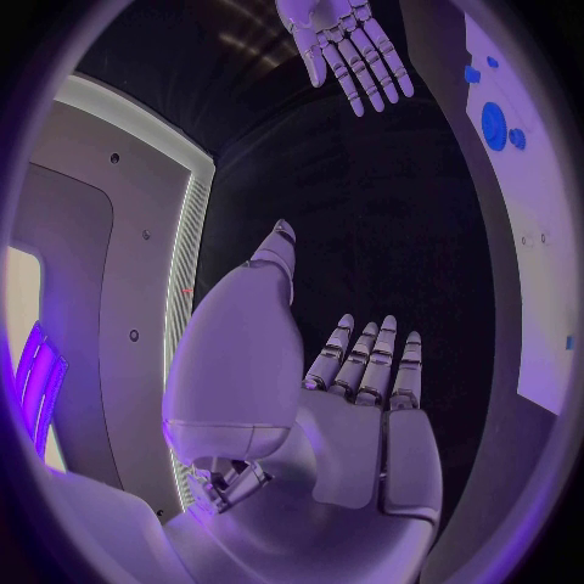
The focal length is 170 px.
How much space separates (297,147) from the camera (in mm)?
748

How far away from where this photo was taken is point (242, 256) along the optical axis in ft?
2.97

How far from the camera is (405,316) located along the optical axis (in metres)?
0.43

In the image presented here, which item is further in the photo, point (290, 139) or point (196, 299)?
point (196, 299)

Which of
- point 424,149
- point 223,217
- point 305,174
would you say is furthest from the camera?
point 223,217

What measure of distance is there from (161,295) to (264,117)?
1416 mm

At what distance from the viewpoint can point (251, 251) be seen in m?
0.86

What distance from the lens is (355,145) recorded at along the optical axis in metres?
0.56

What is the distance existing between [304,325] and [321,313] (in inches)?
3.25

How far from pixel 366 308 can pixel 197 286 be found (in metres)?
1.29

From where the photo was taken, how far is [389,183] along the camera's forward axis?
0.48 meters

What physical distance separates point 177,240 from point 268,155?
95.6cm

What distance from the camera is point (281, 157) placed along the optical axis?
80.8 cm

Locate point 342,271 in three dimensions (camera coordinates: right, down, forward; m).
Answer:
(0.169, -0.058, 0.566)

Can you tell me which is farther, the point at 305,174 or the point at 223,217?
the point at 223,217

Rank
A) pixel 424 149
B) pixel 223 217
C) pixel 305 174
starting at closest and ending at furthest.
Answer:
pixel 424 149 < pixel 305 174 < pixel 223 217

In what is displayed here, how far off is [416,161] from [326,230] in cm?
41.7

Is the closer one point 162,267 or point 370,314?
point 370,314

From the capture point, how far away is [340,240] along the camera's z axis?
58.1 centimetres

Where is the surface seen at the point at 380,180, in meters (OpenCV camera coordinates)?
(0.314, -0.328, 0.504)

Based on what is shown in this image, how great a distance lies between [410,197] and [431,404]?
537 millimetres

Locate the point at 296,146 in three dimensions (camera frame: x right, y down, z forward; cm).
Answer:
(0.9, -62.5, 75.3)

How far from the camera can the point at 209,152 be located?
4.361 feet
